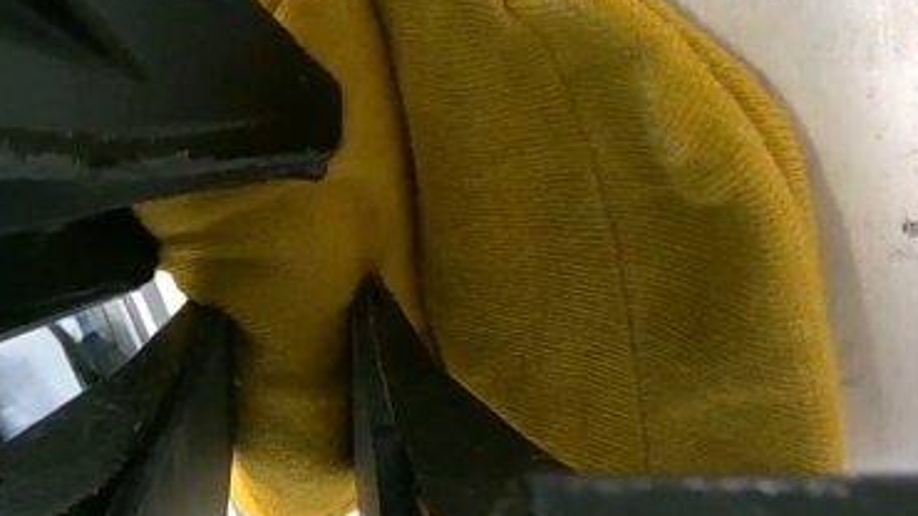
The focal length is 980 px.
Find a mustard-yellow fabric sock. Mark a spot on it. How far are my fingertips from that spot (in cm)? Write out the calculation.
Where the fingertips would meet: at (295, 299), depth ≈ 14.9 cm
Mustard-yellow fabric sock: at (566, 177), depth ≈ 11.1 cm
Ahead = object depth − fingertip depth = 11.1 − 14.9 = -3.8 cm
Right of the fingertips ≈ 3.2 cm
Down from the fingertips ≈ -1.9 cm
Total distance = √(ahead² + right² + down²) = √((-3.8)² + 3.2² + (-1.9)²) = 5.3 cm
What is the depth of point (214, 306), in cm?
13.0
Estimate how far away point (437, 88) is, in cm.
12.1
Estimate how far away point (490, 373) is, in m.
0.13
